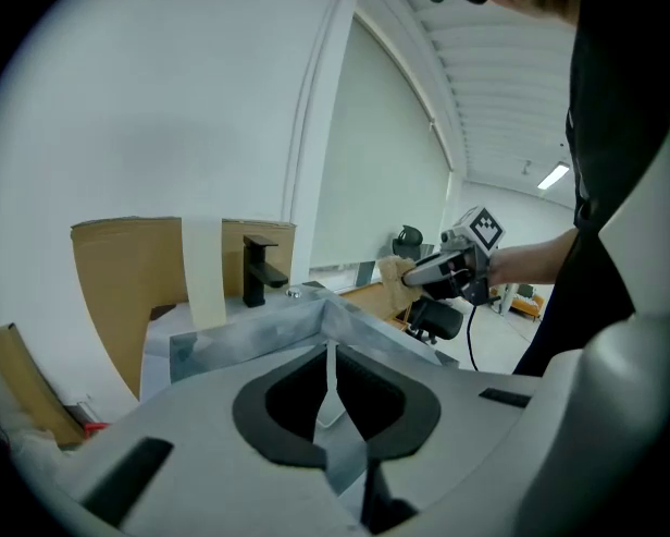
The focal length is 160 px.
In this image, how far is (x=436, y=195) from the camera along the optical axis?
7.528ft

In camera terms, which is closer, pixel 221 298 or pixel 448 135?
pixel 221 298

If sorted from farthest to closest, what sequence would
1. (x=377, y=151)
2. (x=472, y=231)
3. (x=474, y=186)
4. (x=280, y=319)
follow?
1. (x=474, y=186)
2. (x=377, y=151)
3. (x=280, y=319)
4. (x=472, y=231)

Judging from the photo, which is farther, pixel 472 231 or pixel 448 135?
pixel 448 135

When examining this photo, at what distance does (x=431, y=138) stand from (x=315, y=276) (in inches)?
90.88

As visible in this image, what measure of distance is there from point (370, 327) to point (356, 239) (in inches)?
30.92

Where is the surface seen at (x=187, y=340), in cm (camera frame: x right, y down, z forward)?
(-29.0, 14.5, 24.3)

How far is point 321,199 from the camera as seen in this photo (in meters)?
0.794

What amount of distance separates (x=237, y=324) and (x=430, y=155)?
2.584 metres

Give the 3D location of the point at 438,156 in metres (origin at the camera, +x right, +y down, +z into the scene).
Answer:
(1.613, -1.714, 1.996)

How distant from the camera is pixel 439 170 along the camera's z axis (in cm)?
217.5

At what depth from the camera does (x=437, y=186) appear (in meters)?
2.248

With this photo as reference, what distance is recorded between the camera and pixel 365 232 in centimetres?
116.2

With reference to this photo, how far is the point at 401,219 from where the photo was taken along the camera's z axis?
1547mm

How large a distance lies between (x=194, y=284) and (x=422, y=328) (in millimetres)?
1336

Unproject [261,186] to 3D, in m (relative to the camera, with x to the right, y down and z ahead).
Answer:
(-0.214, -0.239, 0.424)

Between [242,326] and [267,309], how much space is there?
7.5cm

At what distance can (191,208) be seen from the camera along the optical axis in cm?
31.2

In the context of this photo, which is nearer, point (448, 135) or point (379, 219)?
point (379, 219)

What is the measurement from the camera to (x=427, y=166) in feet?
5.730

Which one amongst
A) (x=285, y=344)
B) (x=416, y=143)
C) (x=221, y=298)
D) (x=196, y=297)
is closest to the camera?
(x=196, y=297)

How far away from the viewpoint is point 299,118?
413 mm

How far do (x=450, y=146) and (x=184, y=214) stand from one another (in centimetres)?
345.6
